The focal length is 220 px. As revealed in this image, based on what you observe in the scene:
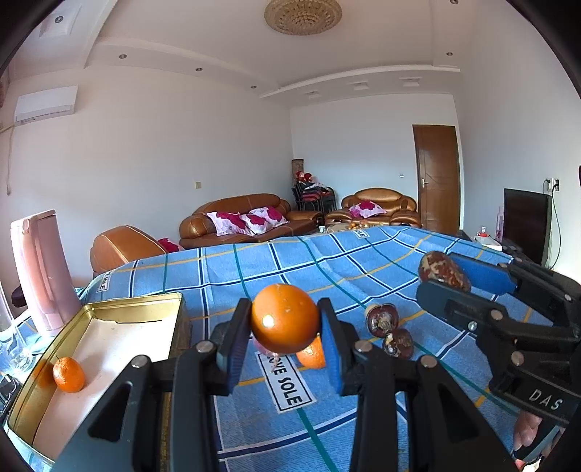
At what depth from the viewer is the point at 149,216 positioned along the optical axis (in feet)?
7.325

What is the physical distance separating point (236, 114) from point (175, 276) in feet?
11.704

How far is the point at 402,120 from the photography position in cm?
323.7

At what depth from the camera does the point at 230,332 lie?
3.41 inches

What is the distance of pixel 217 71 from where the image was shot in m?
2.360

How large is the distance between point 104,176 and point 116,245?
4.389 ft

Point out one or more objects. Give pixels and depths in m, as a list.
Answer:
- gold tin (109, 309): 0.271 m
- orange (285, 320): 0.096 m
- blue checked tablecloth (254, 269): 0.432 m

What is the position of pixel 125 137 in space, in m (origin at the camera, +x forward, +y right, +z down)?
(1.792, -1.784, -1.249)

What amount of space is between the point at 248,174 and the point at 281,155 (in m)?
1.057

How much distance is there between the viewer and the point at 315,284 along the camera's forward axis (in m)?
0.403

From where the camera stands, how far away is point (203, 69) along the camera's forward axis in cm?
220.1

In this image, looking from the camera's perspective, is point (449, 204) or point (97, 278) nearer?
point (97, 278)

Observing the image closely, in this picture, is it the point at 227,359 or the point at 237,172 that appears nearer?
the point at 227,359

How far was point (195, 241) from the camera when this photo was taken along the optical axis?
237.3 cm

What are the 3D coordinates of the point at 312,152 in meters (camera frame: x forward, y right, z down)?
(4.291, 0.585, -1.987)

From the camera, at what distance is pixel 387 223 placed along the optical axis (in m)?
2.962

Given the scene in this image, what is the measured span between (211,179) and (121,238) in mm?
2037

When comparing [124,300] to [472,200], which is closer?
[124,300]
